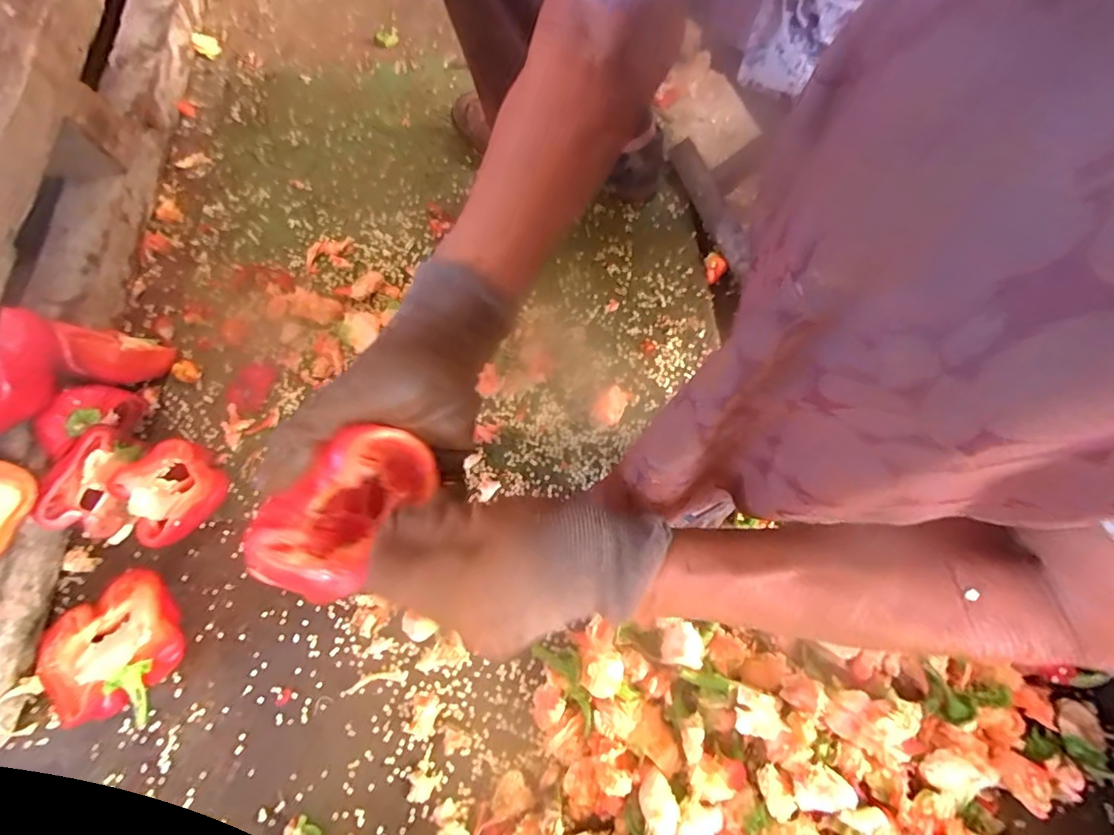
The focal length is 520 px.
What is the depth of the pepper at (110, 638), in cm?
41.5
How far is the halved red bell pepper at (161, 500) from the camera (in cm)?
45.3
